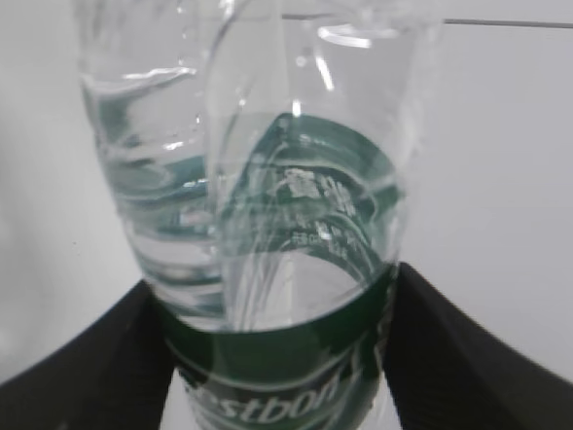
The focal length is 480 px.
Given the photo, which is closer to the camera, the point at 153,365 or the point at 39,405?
the point at 39,405

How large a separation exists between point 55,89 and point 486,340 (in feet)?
0.72

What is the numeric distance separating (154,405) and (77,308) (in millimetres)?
185

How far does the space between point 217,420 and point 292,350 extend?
0.03m

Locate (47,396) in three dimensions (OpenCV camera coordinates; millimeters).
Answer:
(-34, 26, 69)

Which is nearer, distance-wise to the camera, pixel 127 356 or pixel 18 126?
pixel 127 356

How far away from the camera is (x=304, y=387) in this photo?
0.09 metres

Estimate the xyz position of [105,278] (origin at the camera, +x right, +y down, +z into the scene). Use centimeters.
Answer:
(-10.8, 3.8, 28.9)

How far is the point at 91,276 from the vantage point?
27.2 centimetres

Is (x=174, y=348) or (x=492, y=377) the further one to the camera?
(x=174, y=348)

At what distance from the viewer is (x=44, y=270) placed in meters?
0.23

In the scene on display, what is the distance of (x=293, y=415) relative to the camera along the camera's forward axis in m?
0.09

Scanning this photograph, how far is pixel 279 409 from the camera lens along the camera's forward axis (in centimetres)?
9.0

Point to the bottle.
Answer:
(264, 223)

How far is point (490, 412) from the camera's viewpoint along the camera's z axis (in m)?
0.07

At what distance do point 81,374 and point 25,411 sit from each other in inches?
0.43

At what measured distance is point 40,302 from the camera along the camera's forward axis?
0.22 m

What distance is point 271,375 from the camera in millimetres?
83
